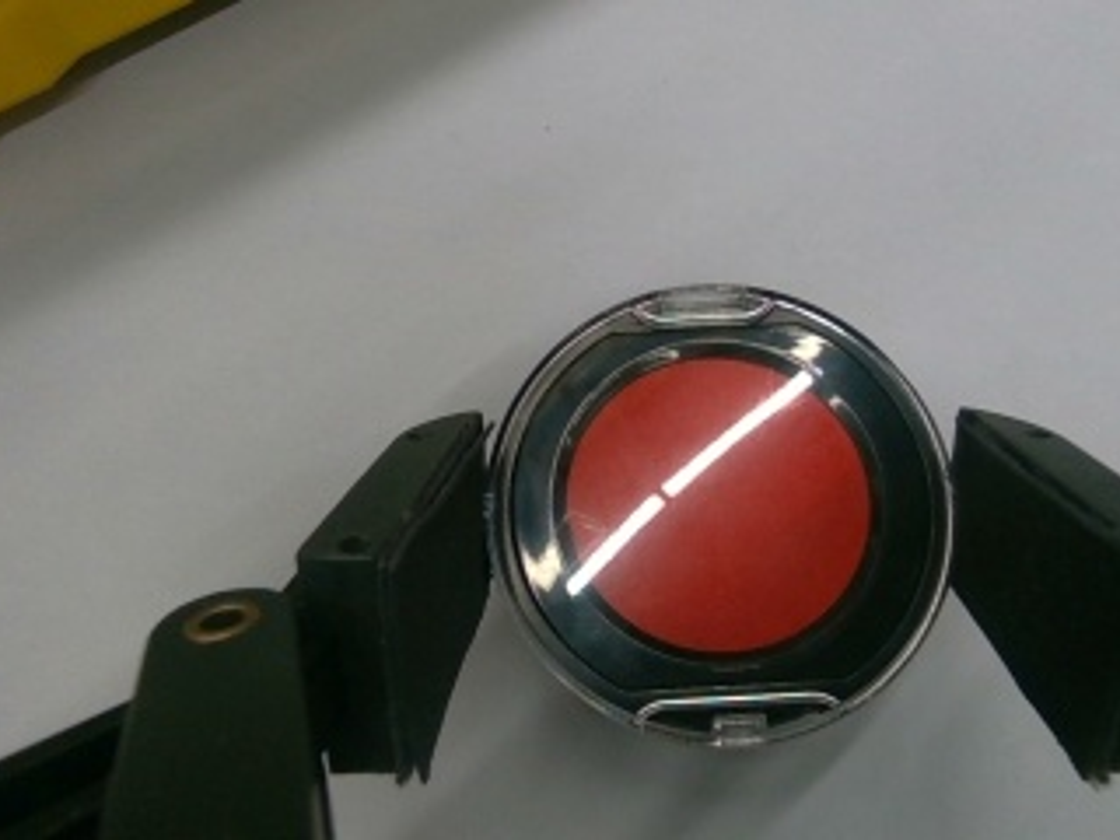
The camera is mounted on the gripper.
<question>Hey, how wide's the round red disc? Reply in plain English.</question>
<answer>I'd put it at 3.4 cm.</answer>
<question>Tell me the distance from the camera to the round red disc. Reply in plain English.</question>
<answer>8.6 cm.</answer>
